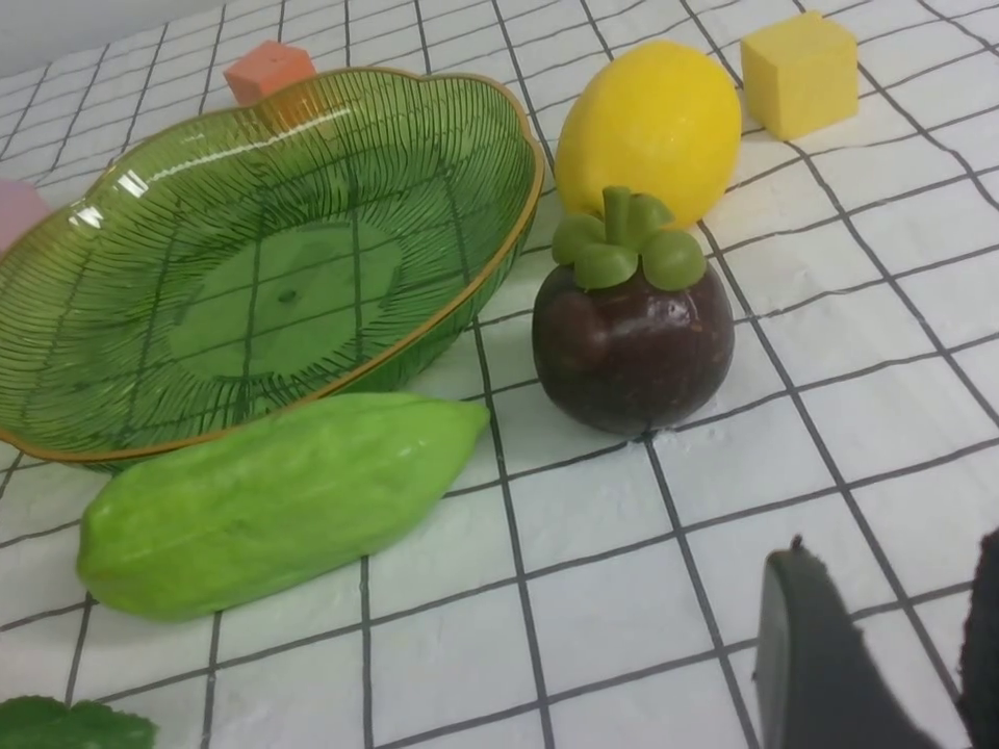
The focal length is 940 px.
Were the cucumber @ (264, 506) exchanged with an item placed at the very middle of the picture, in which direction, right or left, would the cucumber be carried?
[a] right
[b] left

[a] right

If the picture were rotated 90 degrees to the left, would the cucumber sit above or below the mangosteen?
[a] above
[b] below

[b] below

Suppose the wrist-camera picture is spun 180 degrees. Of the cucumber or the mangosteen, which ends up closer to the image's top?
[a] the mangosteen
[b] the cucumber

[b] the cucumber

